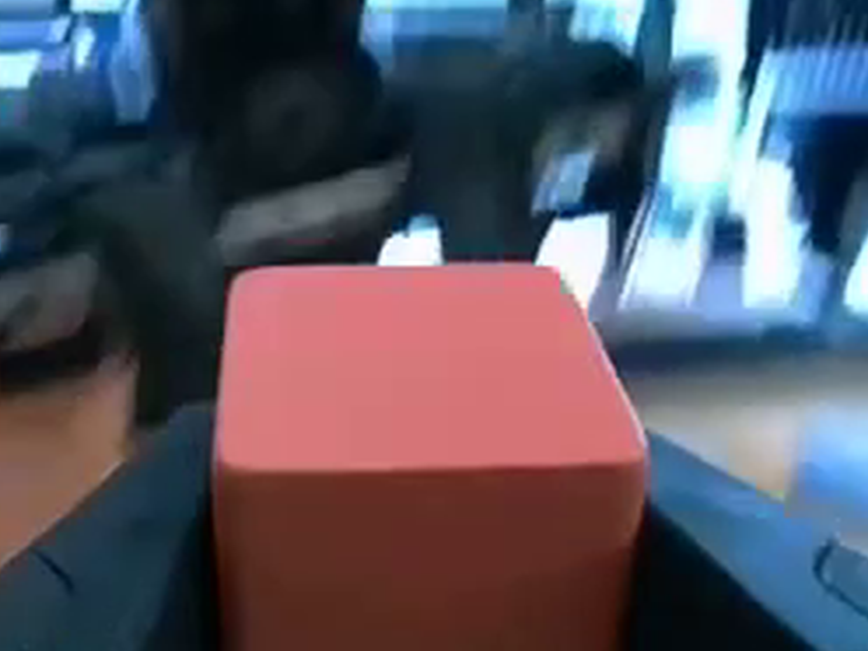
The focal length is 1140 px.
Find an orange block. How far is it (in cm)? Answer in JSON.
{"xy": [432, 439], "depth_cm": 7.8}
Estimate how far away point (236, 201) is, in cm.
27.9
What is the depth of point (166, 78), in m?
0.279
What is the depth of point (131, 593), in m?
0.068
